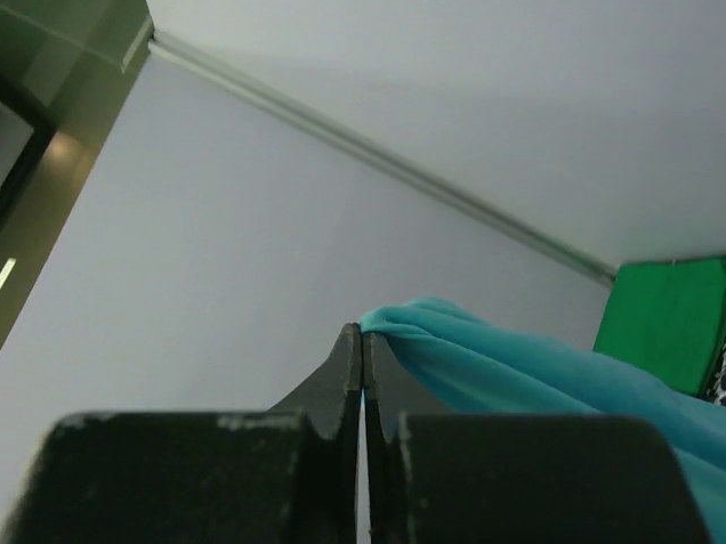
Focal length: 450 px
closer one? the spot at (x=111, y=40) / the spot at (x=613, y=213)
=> The closer one is the spot at (x=613, y=213).
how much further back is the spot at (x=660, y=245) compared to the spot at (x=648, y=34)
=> by 0.337 metres
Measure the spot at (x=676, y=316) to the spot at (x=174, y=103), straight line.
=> roughly 0.881 metres
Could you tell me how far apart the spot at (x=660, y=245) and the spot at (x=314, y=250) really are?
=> Best guess: 0.573 metres.
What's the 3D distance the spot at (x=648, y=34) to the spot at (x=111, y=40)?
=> It comes to 2.303 metres.
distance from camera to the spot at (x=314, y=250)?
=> I'd estimate 0.786 metres.
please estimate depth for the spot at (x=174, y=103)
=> Around 0.751 metres.
